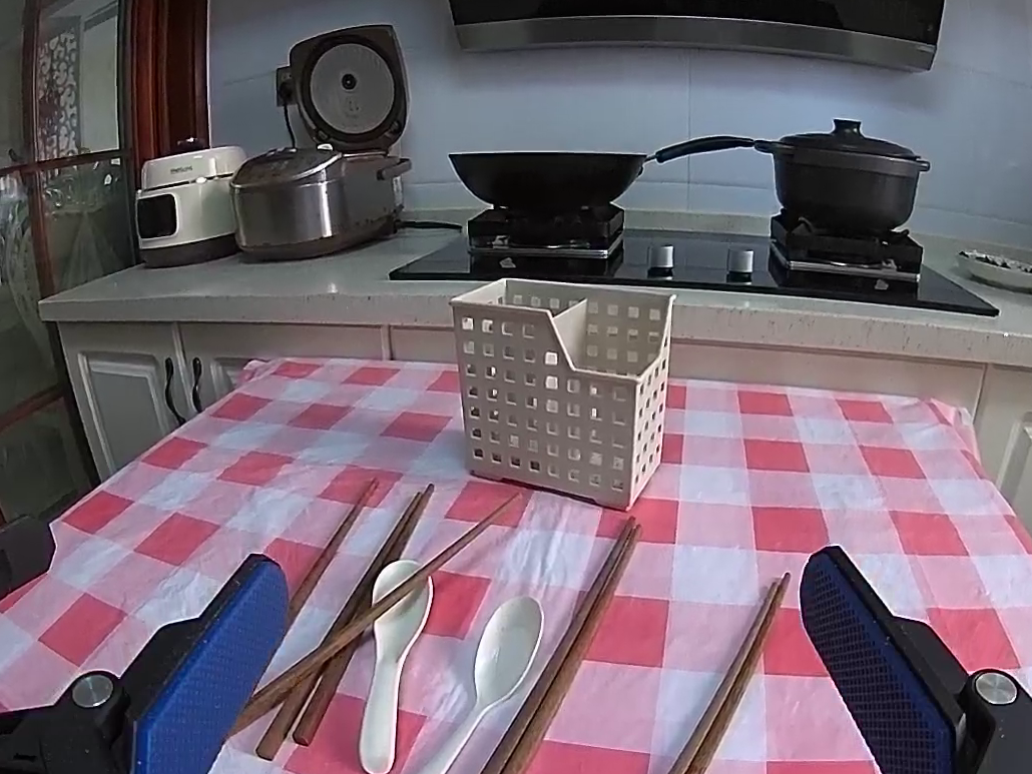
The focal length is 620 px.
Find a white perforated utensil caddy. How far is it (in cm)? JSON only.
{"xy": [561, 364], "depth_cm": 42.6}
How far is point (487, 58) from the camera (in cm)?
113.3
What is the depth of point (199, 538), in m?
0.414
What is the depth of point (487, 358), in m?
0.454
